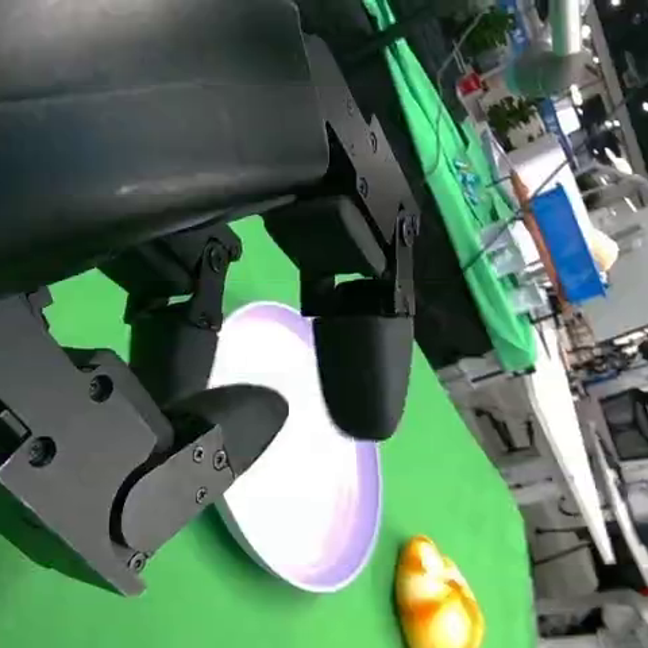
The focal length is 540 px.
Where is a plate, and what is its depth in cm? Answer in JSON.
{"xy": [304, 500], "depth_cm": 36.9}
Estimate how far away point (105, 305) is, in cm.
28.4
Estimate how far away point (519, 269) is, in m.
1.017
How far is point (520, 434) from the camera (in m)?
3.551
